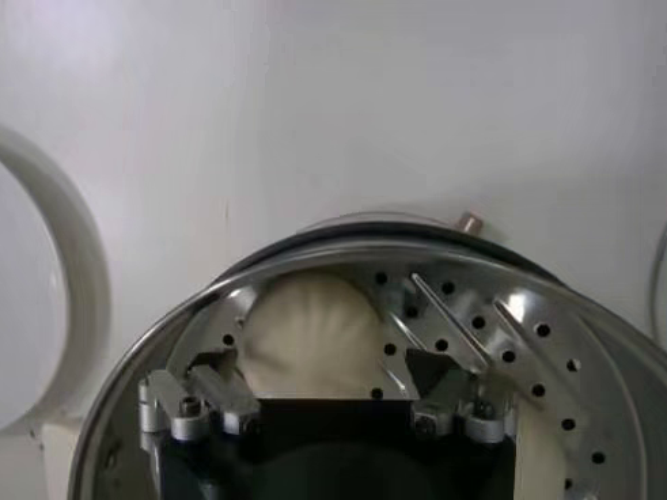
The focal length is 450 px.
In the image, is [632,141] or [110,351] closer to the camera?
[632,141]

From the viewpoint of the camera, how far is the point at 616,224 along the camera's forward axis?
375mm

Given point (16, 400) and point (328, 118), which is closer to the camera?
point (328, 118)

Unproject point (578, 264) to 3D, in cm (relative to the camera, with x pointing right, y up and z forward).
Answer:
(19.9, -1.2, 38.1)

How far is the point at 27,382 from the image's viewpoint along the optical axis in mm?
419

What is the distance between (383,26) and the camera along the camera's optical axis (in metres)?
0.364

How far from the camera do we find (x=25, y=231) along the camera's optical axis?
15.75 inches

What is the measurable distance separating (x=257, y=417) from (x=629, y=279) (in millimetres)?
354

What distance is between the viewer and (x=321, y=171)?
1.262 feet

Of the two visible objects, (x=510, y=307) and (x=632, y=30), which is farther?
(x=632, y=30)

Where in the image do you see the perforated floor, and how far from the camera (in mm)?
(541, 358), 242 mm

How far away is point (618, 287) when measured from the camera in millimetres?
382

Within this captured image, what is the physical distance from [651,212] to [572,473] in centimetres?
23.0

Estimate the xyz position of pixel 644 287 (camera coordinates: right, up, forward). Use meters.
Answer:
(0.251, -0.030, 0.380)

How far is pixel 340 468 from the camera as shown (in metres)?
0.127

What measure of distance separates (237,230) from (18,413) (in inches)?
11.32

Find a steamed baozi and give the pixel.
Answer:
[310, 333]

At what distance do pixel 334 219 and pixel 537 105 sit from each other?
0.183 metres

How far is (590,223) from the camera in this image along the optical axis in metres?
0.376
